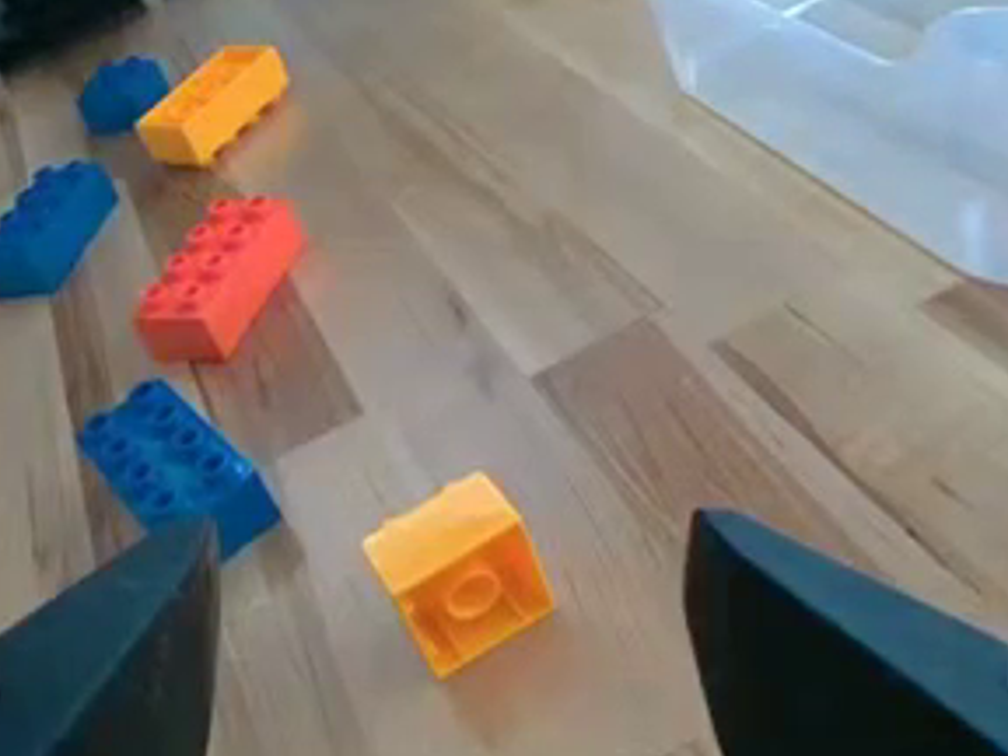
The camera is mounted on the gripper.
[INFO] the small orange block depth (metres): 0.244
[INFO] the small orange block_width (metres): 0.034
